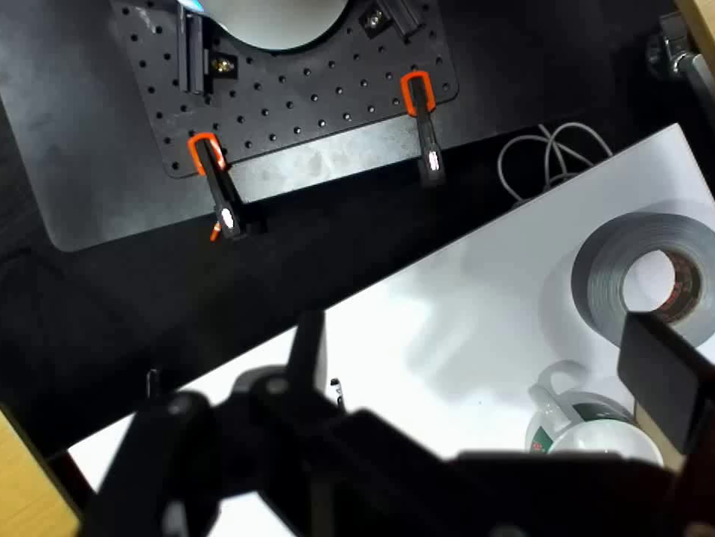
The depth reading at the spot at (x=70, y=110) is 0.58 meters.
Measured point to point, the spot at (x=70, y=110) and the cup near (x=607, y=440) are 0.64 meters apart.
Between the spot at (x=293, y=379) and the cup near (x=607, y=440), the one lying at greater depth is the cup near (x=607, y=440).
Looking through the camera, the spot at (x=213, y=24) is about 0.56 meters away.
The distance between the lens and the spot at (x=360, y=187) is 1.32 meters.
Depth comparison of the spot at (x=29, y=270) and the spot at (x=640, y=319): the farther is the spot at (x=29, y=270).
